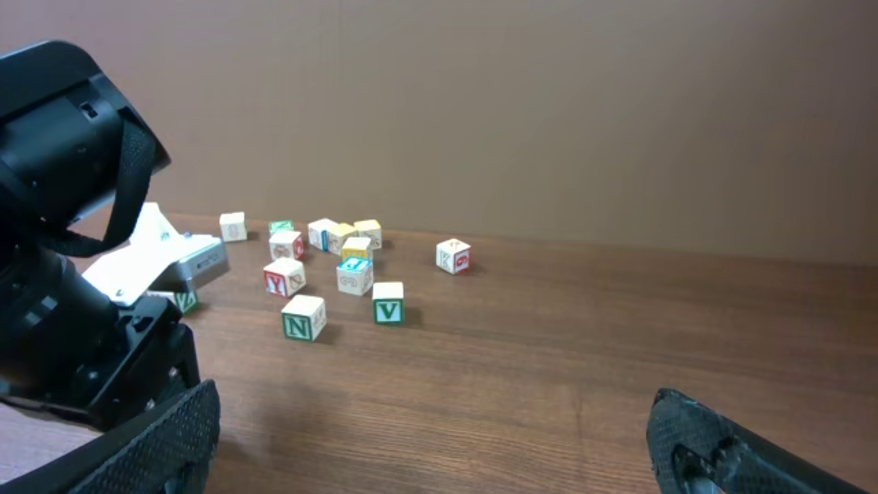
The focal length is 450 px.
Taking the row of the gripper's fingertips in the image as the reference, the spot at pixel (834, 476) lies below it.
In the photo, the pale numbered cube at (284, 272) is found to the left of the gripper.
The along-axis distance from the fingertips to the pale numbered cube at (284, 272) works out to 34.8cm.
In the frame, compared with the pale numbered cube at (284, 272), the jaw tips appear lower.
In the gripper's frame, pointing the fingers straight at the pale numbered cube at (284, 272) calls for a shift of 16.3cm left and 15.2cm down.
